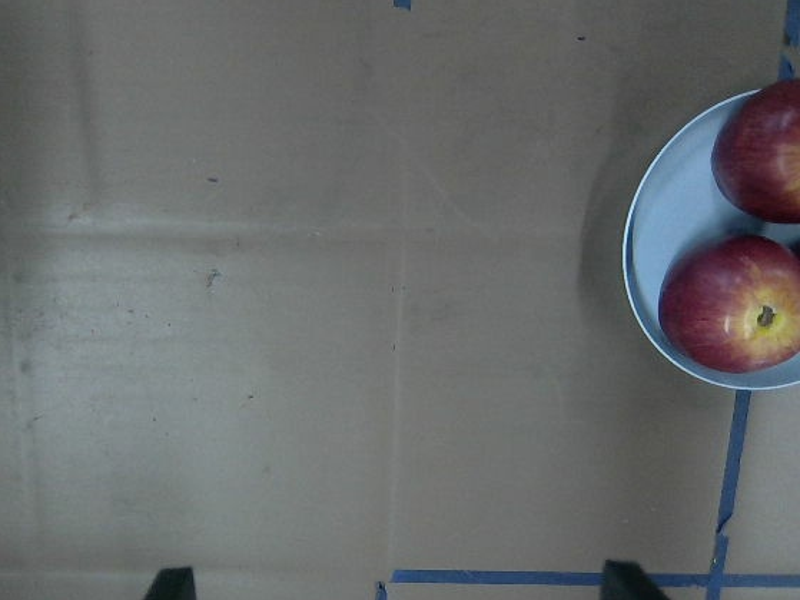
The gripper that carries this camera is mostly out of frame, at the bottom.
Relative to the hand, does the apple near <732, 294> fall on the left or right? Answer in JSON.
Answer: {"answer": "right"}
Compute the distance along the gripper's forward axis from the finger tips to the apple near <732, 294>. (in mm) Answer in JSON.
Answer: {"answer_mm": 205}
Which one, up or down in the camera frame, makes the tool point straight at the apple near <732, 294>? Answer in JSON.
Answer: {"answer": "up"}
